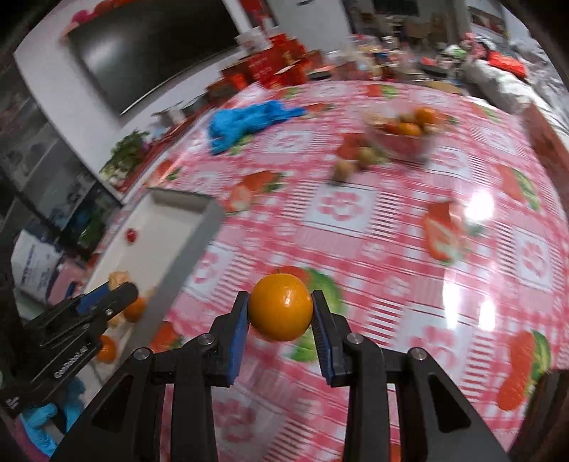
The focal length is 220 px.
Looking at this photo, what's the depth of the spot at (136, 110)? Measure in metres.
~1.297 m.
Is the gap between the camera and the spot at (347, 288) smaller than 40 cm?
Yes.
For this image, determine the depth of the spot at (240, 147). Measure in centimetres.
~38.3 cm.
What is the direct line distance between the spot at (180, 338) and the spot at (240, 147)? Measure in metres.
~0.338 m.
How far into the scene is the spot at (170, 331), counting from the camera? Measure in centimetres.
~21.5 cm.
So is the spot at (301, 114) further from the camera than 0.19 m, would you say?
Yes.
